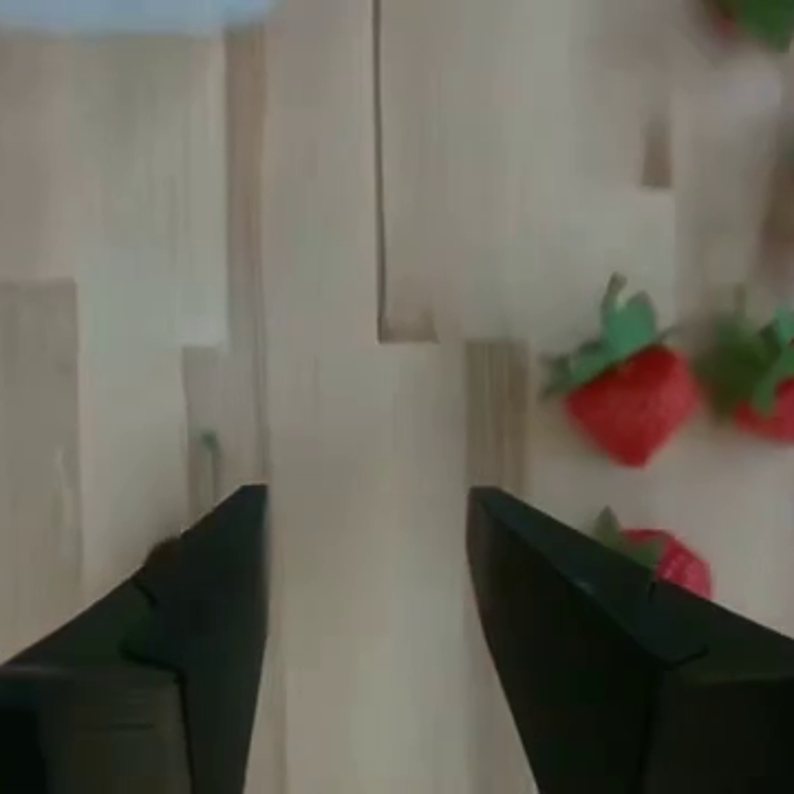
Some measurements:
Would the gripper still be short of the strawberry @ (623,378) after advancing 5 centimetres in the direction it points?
Yes.
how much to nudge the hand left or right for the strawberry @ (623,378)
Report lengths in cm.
6.7 right
